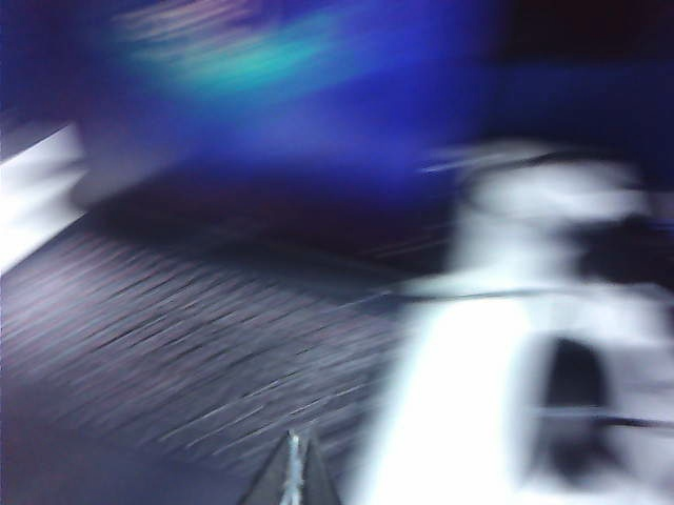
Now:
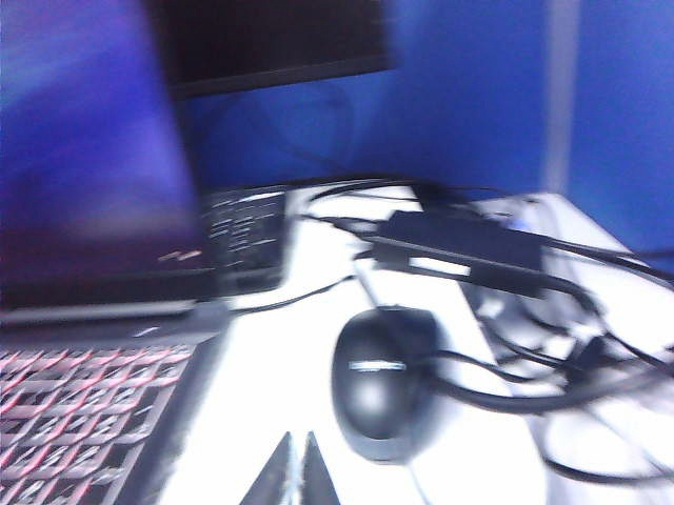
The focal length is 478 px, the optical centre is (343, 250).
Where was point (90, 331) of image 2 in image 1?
[309, 288]
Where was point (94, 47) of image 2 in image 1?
[378, 64]
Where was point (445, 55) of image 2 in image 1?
out of view
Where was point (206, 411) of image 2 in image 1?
[412, 393]
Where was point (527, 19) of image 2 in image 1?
out of view
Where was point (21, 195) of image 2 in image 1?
[276, 170]
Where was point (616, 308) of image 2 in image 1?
out of view
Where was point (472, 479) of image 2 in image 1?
out of view
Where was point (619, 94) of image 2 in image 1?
out of view
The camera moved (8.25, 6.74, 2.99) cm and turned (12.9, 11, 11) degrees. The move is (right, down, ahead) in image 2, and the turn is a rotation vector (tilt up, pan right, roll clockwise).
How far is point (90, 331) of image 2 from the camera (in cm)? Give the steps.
In image 1: (309, 288)
Lens distortion: small
With the camera's turn undone = (309, 288) rotated by (-12.9, -11, -11) degrees = (230, 419)
Parallax in x = 230 − 90 = 140 px
Pixels from centre = 230 − 343 = -113 px
Depth = (focal length × move right − pixels from centre × move ahead) / parallax = (478 × 8.25 − (-113) × 2.99) / 140 = (3943.5 − (-337.87)) / 140 = 4281.37 / 140 = 30.6 cm
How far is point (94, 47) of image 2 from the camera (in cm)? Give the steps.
In image 1: (378, 64)
Lens distortion: small
With the camera's turn undone = (378, 64) rotated by (-12.9, -11, -11) degrees = (262, 184)
Parallax in x = 262 − 94 = 168 px
Pixels from centre = 262 − 343 = -81 px
Depth = (focal length × move right − pixels from centre × move ahead) / parallax = (478 × 8.25 − (-81) × 2.99) / 168 = (3943.5 − (-242.19)) / 168 = 4185.69 / 168 = 24.9 cm
